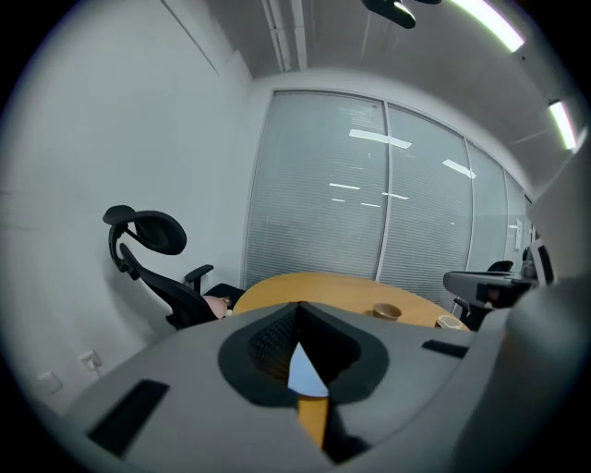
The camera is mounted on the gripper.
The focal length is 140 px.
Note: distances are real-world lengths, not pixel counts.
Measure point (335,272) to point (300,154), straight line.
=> around 0.954 m
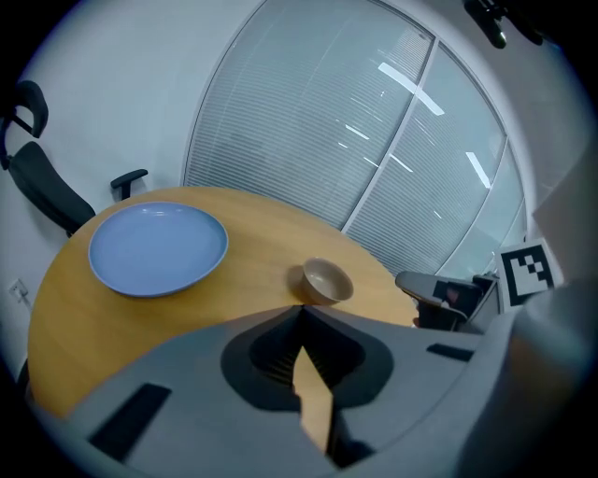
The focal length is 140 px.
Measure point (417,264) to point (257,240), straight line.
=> around 1.208 m
